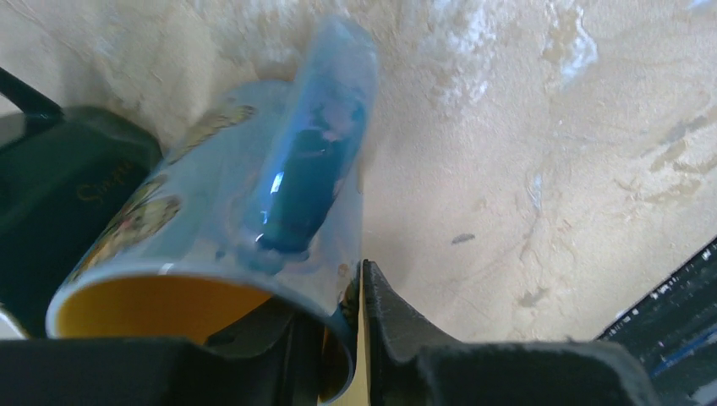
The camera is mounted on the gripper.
Input: Suppose the planner flips the frame vertically. Which side, left or right, holds the glossy blue mug at column 211, row 194?
Output: left
Input: Suppose wrapping paper unrolled sideways across the frame reached the handle at column 314, row 152 first and the dark green mug at column 59, row 194 second. Which edge, left or right, did it start at?
Output: right
Input: Should the photographer's focus distance for the dark green mug at column 59, row 194 be set farther or nearer compared with that for the handle at column 314, row 152?
Output: farther
Input: Pulling a string tight with the handle at column 314, row 152 as the anchor and the dark green mug at column 59, row 194 as the far end, which way does it stretch in the image, right or left?
Output: left
Input: First claim: the dark green mug at column 59, row 194 is nearer the camera than the handle at column 314, row 152. Second claim: the handle at column 314, row 152 is nearer the camera than the dark green mug at column 59, row 194. Which is true, the second claim or the first claim?
Output: the second claim
